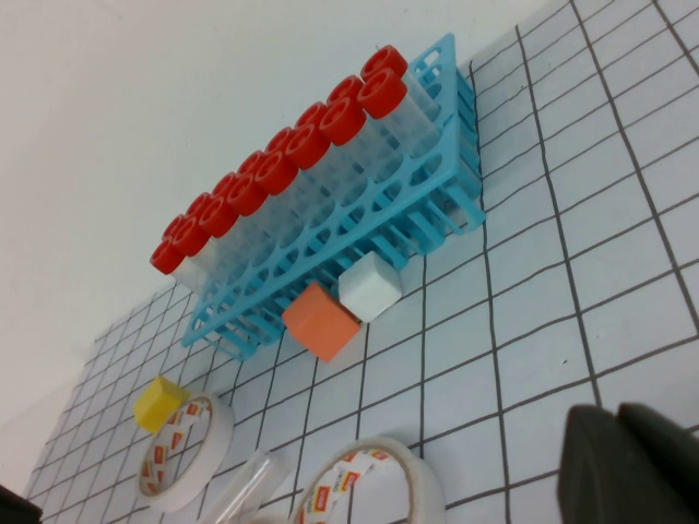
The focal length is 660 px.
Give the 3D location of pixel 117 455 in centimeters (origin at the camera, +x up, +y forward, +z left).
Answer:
(-16.6, 59.8, 20.1)

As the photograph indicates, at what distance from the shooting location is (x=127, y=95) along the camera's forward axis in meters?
0.659

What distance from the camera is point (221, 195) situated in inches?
19.35

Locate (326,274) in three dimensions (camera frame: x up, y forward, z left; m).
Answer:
(-0.002, 0.461, 0.011)

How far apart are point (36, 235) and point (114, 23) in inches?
11.55

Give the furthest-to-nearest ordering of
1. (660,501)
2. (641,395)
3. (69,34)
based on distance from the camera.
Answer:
1. (69,34)
2. (641,395)
3. (660,501)

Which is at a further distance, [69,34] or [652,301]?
[69,34]

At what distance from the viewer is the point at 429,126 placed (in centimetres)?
42.5

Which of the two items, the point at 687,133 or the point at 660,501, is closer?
the point at 660,501

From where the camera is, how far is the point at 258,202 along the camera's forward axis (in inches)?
18.34

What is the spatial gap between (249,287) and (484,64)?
27.5cm

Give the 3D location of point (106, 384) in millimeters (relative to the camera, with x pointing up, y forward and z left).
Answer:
(-126, 739, 261)

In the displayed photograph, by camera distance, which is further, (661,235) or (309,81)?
(309,81)

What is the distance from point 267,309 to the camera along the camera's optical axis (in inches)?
19.27

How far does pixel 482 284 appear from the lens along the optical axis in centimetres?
38.7

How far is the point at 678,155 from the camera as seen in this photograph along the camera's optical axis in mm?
346

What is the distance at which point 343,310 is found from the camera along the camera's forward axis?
0.437 m

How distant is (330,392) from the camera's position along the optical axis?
1.385ft

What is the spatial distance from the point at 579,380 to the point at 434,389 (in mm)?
83

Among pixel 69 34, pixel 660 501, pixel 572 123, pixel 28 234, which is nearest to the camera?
pixel 660 501

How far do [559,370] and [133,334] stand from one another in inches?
22.88

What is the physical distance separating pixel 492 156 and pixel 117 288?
54.3 cm

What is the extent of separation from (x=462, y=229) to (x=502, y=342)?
0.108 m
